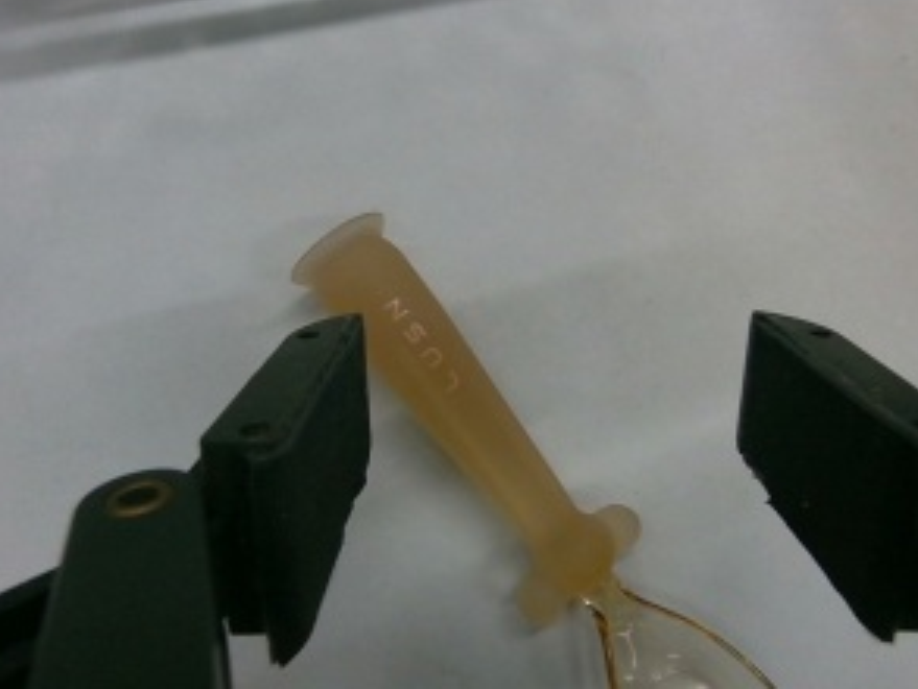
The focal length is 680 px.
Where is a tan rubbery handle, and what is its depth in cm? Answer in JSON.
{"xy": [358, 274], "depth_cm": 13.4}
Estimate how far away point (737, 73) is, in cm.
17.1
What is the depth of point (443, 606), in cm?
12.3
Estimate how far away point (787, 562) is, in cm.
13.7
